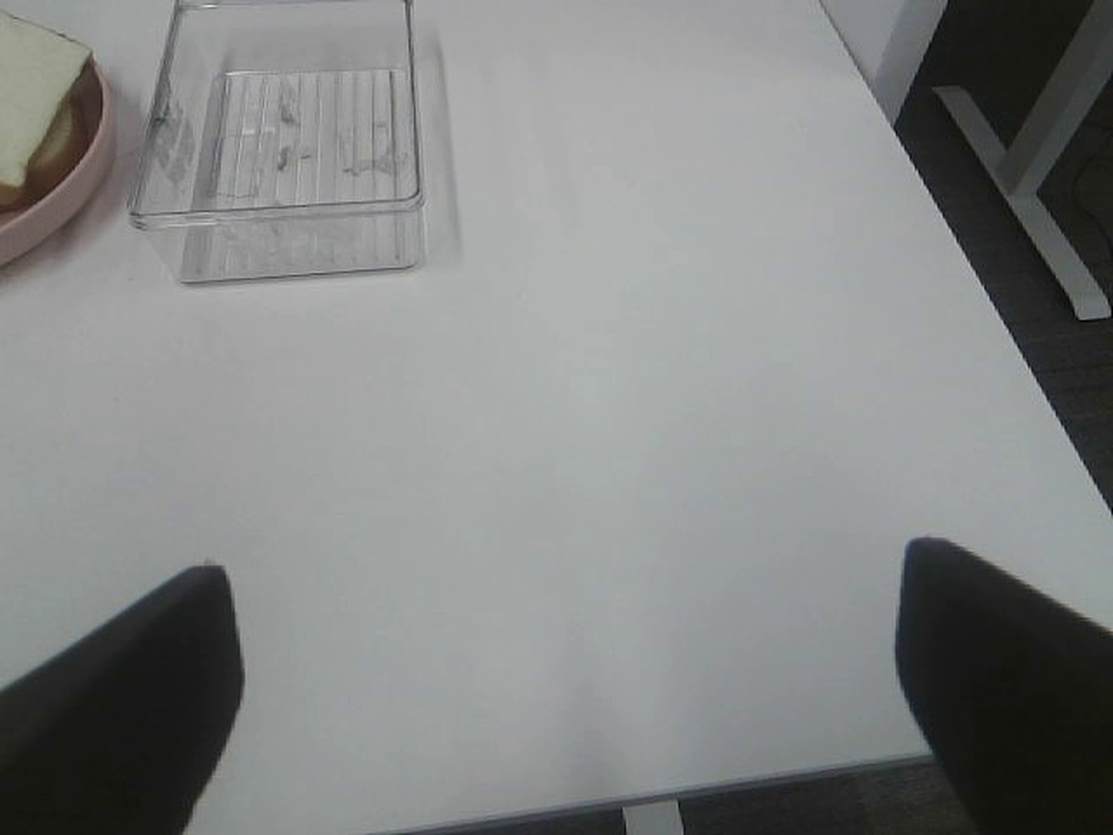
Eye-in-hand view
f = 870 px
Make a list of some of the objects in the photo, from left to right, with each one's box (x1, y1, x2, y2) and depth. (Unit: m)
1. pink bowl: [0, 63, 115, 264]; 0.416 m
2. bread slice: [0, 12, 90, 209]; 0.474 m
3. clear plastic container: [129, 0, 424, 282]; 0.501 m

